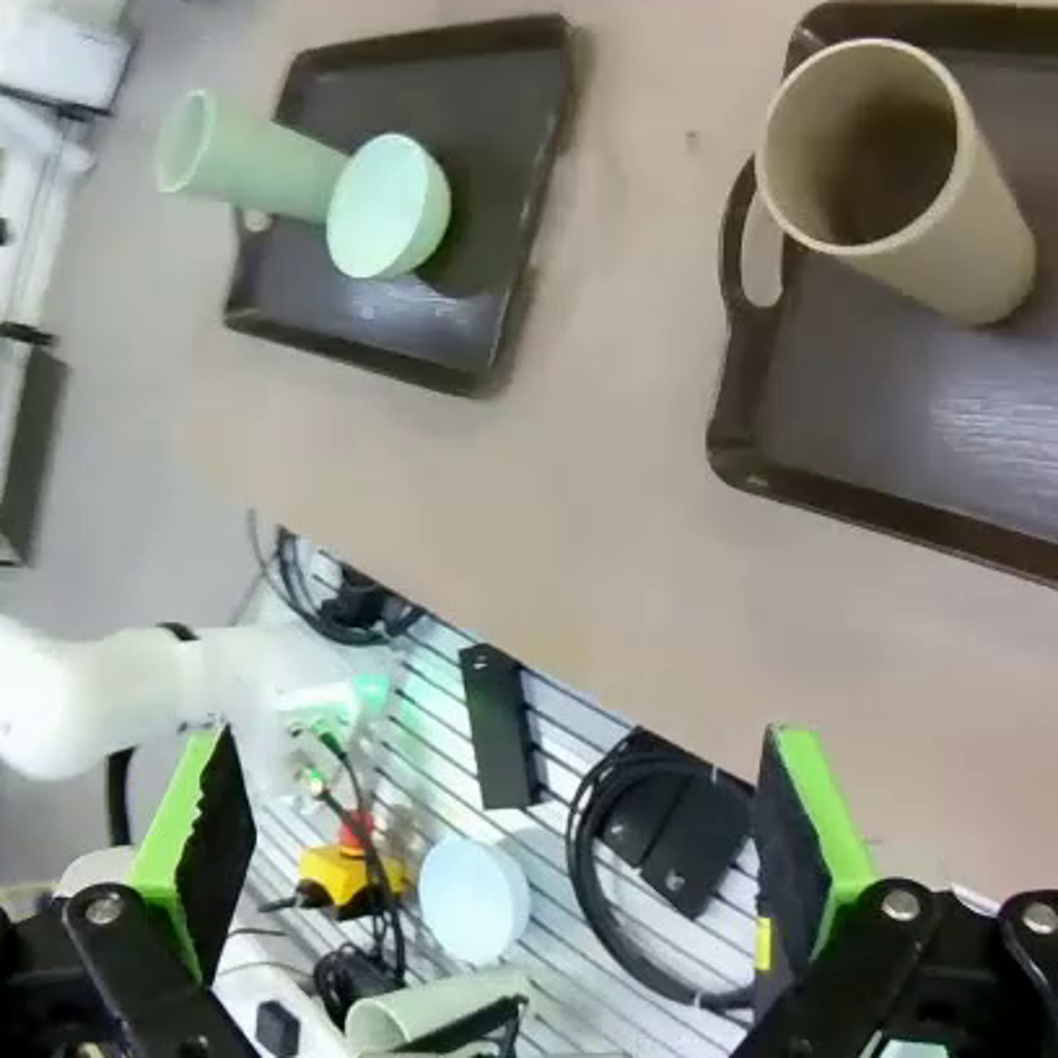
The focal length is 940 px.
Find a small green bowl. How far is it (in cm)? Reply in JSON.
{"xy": [387, 216], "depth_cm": 68.3}
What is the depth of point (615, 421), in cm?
59.0
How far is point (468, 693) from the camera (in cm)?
83.9
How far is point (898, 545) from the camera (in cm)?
45.4
